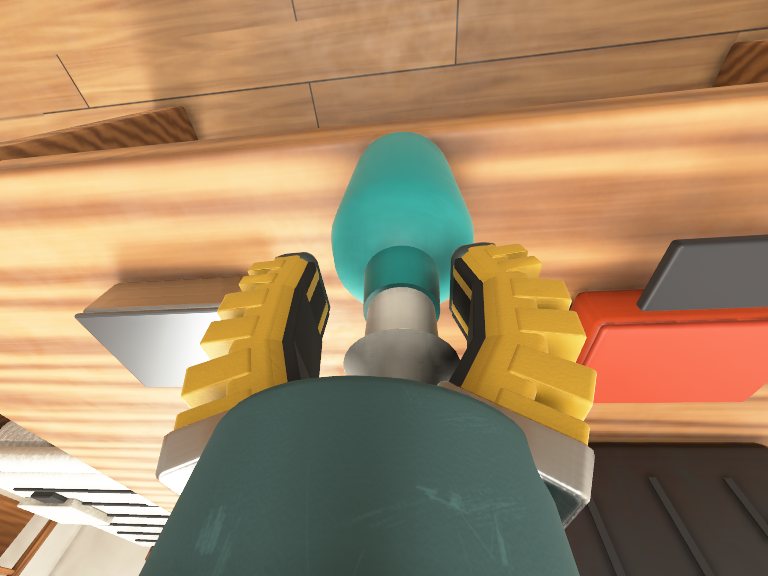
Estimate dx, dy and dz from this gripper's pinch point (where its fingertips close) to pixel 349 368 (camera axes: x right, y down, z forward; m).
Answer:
(-0.013, 0.025, -0.020)

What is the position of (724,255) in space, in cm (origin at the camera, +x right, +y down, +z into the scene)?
(22.4, -2.1, 19.4)

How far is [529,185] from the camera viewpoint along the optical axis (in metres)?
0.24

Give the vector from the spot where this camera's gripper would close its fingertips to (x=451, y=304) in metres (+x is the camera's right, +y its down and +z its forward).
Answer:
(0.027, 0.005, 0.004)

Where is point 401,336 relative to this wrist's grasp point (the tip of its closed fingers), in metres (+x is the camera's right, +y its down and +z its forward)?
(0.004, 0.013, -0.030)

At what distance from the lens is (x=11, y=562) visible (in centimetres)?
272.9

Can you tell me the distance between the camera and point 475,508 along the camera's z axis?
0.113ft

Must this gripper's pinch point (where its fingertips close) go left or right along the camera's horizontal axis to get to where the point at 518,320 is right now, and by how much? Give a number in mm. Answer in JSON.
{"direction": "right", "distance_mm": 33}

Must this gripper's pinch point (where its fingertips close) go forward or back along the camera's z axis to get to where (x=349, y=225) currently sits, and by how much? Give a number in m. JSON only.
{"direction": "forward", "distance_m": 0.020}

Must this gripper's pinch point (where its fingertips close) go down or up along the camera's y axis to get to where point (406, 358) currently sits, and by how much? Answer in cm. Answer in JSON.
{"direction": "down", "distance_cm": 1.9}

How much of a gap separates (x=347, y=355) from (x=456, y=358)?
35 millimetres

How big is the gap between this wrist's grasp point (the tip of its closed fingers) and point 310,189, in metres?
0.17

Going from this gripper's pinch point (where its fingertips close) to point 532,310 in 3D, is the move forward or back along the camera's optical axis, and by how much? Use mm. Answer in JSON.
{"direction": "back", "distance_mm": 41}

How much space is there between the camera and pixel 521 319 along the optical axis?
0.07 meters

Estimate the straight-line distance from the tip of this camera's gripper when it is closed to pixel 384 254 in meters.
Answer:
0.02

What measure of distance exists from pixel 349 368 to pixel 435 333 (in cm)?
3.2

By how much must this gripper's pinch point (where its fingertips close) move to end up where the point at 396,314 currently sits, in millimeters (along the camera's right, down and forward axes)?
(3, 7, -16)

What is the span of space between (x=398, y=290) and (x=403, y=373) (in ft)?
0.12

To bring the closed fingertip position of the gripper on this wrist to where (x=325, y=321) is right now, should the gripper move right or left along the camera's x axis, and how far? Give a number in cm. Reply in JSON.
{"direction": "left", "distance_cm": 2.6}

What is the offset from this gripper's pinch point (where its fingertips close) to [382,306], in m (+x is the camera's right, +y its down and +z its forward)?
(-0.002, 0.005, -0.010)
